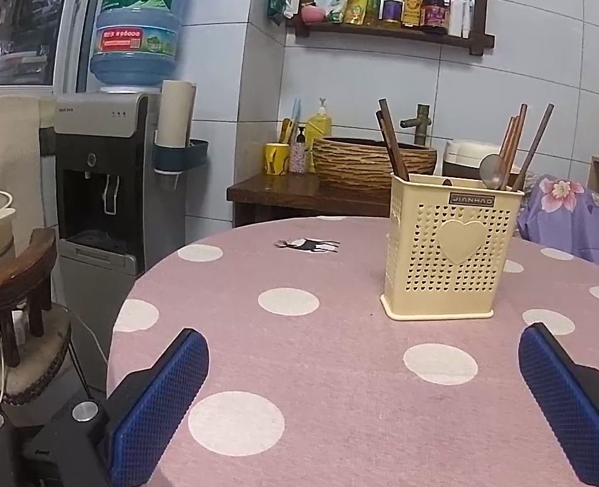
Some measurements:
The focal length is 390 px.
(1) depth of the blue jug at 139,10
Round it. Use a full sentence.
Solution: The blue jug at 139,10 appears at a camera distance of 82 centimetres.
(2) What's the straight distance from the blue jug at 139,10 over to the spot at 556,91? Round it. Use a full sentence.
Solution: A string stretched from the blue jug at 139,10 to the spot at 556,91 would measure 148 centimetres.
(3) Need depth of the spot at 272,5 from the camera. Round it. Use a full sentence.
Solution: The spot at 272,5 has a depth from the camera of 106 centimetres.
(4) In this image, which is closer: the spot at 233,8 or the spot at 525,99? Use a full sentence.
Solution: Between the spot at 233,8 and the spot at 525,99, the one more in the foreground is the spot at 233,8.
